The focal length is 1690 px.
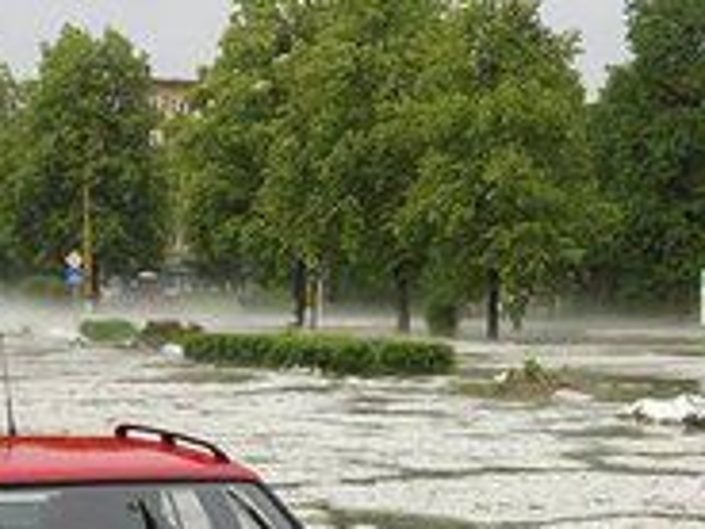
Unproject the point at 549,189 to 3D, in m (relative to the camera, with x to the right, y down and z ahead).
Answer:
(6.10, -2.28, 52.50)

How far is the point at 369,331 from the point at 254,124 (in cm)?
938

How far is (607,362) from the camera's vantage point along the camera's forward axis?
1531 inches

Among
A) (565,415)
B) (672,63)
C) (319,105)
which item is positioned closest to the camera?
(565,415)

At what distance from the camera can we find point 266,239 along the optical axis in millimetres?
60515

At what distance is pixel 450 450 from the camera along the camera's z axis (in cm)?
2015

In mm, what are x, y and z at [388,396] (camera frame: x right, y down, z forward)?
(642, 2324, 29578)

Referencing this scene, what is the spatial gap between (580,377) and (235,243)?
32942 millimetres

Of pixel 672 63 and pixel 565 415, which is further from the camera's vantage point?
pixel 672 63

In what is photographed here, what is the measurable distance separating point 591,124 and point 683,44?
536cm

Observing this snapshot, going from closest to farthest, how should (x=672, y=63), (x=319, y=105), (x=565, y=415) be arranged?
(x=565, y=415), (x=319, y=105), (x=672, y=63)

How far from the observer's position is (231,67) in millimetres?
64211

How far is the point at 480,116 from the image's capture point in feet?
174

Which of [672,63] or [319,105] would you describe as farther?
[672,63]

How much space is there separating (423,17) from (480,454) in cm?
4118

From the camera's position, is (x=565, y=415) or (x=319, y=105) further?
(x=319, y=105)

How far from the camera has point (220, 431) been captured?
22.5m

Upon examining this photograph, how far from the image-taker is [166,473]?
662cm

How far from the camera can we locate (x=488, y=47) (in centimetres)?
5620

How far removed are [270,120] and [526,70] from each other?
11.2 m

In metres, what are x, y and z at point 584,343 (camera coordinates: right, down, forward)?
(7.13, 2.43, 51.88)

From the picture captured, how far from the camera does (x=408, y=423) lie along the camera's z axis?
23989 millimetres

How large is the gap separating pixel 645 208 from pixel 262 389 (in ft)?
147
